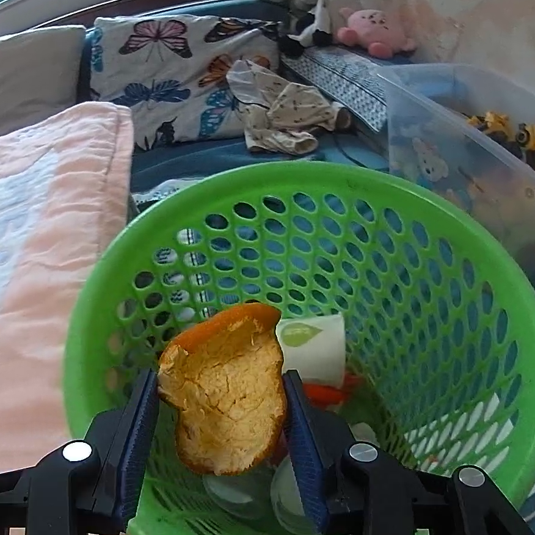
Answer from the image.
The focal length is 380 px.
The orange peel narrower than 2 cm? nope
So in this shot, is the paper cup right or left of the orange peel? right
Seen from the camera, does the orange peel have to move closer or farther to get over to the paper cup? farther
